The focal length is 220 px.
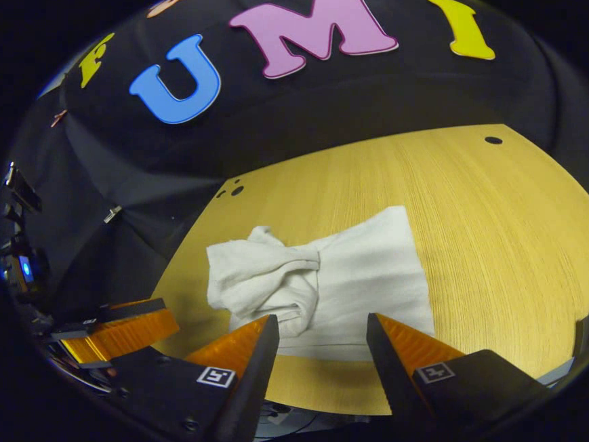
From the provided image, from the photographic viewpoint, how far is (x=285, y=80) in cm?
45.2

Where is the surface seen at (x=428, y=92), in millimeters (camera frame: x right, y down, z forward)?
(356, -413, 414)

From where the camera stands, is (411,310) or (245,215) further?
(245,215)

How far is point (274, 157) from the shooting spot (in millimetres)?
712

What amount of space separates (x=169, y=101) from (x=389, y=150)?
2.268ft

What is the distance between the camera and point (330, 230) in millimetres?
409

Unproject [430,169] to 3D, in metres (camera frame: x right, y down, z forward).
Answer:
(0.304, -0.136, 0.411)

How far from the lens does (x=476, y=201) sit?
0.946 ft

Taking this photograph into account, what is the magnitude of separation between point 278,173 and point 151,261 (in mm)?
839

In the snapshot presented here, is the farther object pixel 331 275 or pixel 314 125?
pixel 314 125

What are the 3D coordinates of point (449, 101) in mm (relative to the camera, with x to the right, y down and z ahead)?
(437, -408, 418)

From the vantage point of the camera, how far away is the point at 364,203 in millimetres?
421

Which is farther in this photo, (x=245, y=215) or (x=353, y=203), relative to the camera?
(x=245, y=215)

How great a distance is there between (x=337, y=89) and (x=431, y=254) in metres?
0.499

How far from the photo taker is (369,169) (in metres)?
0.511

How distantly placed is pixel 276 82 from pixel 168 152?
483mm

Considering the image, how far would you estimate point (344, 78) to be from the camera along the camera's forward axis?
0.433 m

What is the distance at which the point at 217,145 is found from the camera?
2.180 ft

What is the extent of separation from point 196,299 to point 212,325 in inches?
4.15

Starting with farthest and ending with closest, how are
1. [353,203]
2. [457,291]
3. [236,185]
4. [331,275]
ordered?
[236,185] > [353,203] > [331,275] > [457,291]

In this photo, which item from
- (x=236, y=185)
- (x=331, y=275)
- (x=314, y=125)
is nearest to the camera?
(x=331, y=275)

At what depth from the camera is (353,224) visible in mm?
393

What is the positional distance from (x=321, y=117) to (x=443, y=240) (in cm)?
49.2
